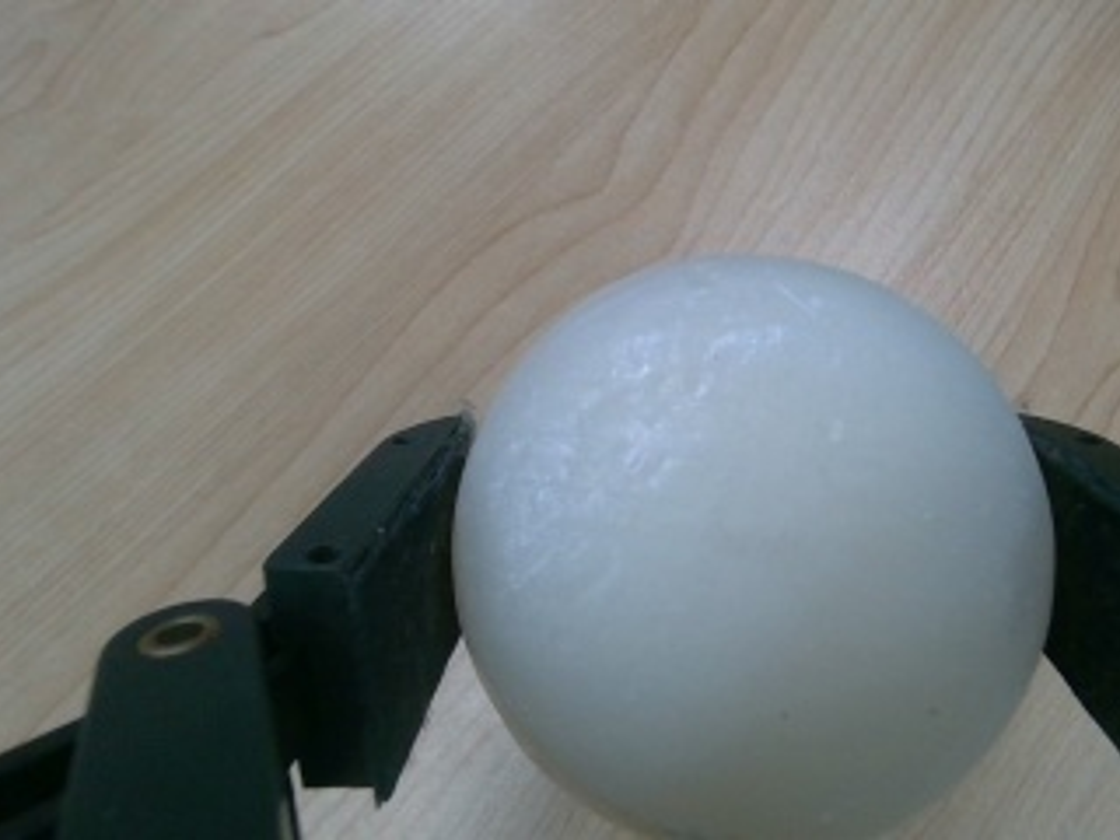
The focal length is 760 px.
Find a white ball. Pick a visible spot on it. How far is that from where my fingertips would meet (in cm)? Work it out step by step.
Where the fingertips would meet: at (723, 470), depth ≈ 11.4 cm
White ball: at (754, 551), depth ≈ 7.0 cm
Forward = object depth - fingertip depth = 7.0 - 11.4 = -4.4 cm
Right of the fingertips ≈ -0.1 cm
Down from the fingertips ≈ 0.5 cm
Distance = √(forward² + right² + down²) = √((-4.4)² + (-0.1)² + 0.5²) = 4.4 cm
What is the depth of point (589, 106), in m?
0.20
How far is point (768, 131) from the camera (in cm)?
19.3
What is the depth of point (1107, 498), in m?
0.08
